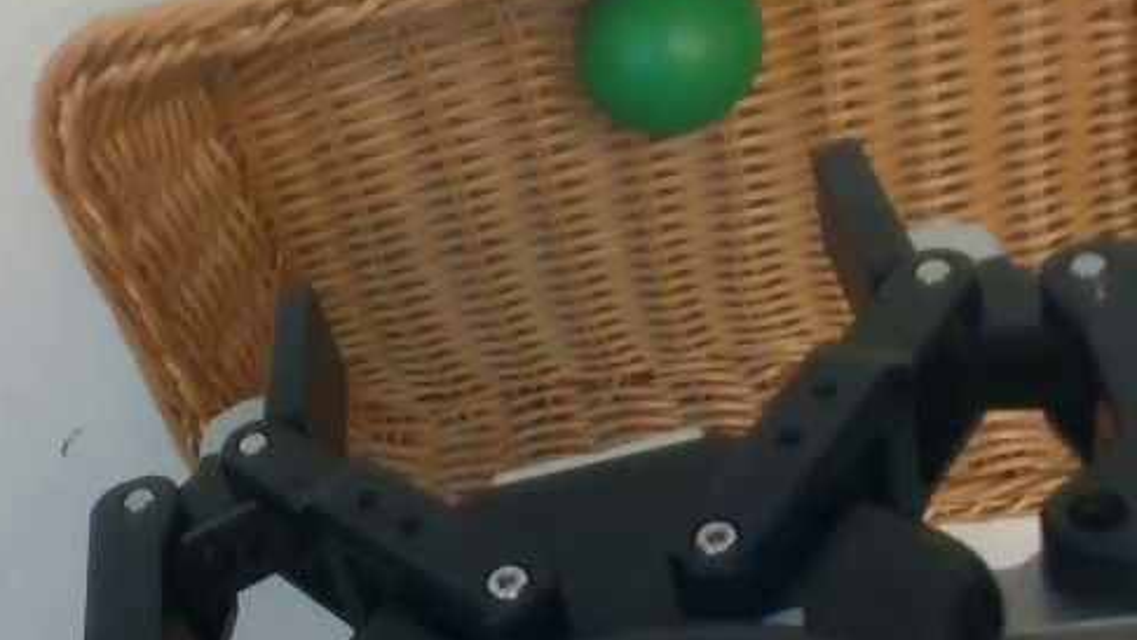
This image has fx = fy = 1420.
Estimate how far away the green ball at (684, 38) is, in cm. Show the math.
Real size: about 4.3 cm
Endpoints: (581, 73), (759, 14)
Size in the image = sqrt((759 - 581)^2 + (73 - 14)^2) = 188 px
Distance = focal length * real size / size in the image = 1420 * 4.3 / 188 = 32.5 cm
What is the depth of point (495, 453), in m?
0.45
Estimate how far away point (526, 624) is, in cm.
13.3
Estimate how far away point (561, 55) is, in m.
0.38
